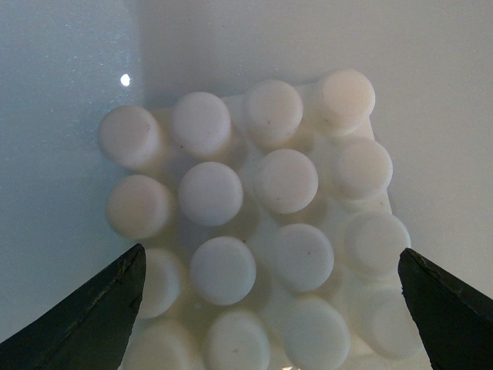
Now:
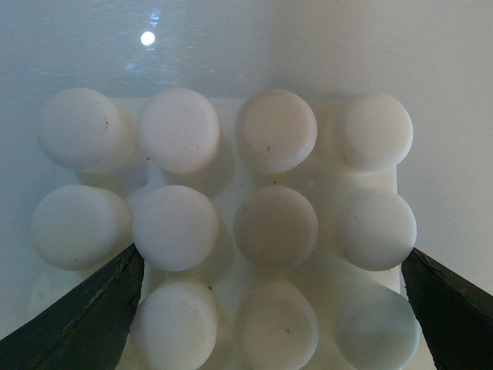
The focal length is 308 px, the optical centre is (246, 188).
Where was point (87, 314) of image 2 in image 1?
on the gripper
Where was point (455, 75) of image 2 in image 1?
[231, 45]
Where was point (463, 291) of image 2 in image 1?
on the gripper
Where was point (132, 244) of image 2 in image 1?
on the gripper
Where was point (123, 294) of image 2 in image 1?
on the gripper
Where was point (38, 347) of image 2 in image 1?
on the gripper
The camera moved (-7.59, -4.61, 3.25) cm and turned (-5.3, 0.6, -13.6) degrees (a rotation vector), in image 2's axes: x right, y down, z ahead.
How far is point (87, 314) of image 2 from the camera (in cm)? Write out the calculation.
In image 1: it moves with the camera, so can't triangulate
Estimated depth ≈ 6.9 cm
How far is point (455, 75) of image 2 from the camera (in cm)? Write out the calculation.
In image 1: (231, 45)
Lens distortion: small
Corrected for the turn = (231, 45) rotated by (5.3, -0.6, 13.6) degrees = (266, 9)
Parallax in x = 266 − 455 = -189 px
Pixels from centre = 266 − 246 = 20 px
Depth = (focal length × move right − pixels from centre × move ahead) / parallax = (308 × (-7.59) − 20 × 3.25) / (-189) = (-2337.72 − 65) / (-189) = -2402.72 / (-189) = 12.7 cm
